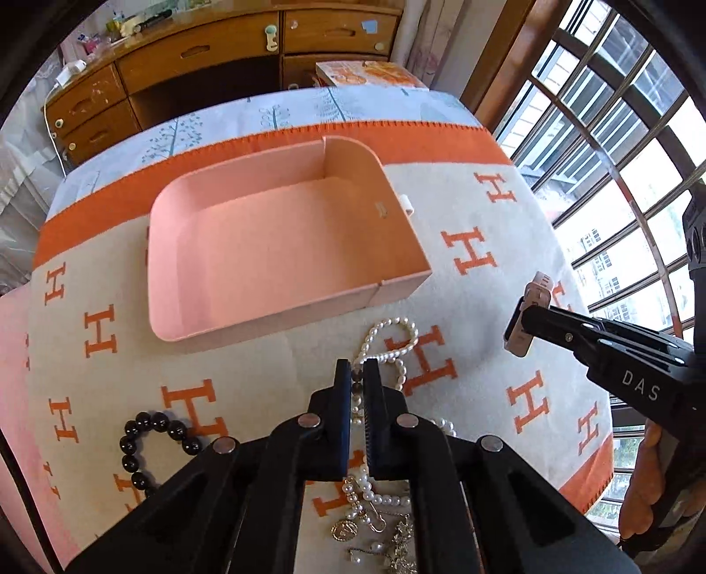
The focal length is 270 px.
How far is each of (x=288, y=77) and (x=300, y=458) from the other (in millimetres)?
931

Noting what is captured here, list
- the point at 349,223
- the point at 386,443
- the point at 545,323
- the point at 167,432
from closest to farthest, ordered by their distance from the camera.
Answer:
the point at 386,443, the point at 545,323, the point at 167,432, the point at 349,223

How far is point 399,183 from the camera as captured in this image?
24.4 centimetres

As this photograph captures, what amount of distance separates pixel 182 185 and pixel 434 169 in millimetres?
245

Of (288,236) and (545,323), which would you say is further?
(288,236)

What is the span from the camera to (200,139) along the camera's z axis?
0.786 feet

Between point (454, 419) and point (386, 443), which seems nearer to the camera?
point (386, 443)

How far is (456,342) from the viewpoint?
0.201m

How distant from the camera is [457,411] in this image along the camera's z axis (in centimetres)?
18.4

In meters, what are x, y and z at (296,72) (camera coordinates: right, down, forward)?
(-0.168, -0.696, 0.600)

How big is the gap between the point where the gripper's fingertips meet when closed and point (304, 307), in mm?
45

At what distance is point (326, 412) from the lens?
85 millimetres

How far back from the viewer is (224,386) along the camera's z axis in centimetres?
16.9

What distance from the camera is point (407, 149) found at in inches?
10.36

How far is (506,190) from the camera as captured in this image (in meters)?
0.267

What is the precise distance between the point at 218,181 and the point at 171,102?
1008 mm

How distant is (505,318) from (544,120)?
64.2 cm

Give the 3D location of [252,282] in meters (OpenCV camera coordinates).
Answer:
(-0.074, -0.013, 0.194)

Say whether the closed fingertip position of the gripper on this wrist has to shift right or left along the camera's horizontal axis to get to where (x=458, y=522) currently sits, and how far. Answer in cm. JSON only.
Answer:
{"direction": "right", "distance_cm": 2.3}

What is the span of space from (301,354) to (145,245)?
17.7 centimetres

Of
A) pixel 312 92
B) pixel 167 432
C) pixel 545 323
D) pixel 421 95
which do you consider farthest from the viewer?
pixel 421 95

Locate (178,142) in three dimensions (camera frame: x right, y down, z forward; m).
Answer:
(-0.207, -0.188, 0.235)

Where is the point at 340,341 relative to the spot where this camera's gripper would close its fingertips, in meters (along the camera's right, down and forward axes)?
(-0.007, -0.006, 0.060)

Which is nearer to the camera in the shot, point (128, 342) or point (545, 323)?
point (545, 323)

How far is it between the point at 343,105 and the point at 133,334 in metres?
0.342

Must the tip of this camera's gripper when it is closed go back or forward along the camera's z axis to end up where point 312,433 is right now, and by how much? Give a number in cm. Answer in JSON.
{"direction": "back", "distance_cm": 5.8}

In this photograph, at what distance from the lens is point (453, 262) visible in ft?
0.733
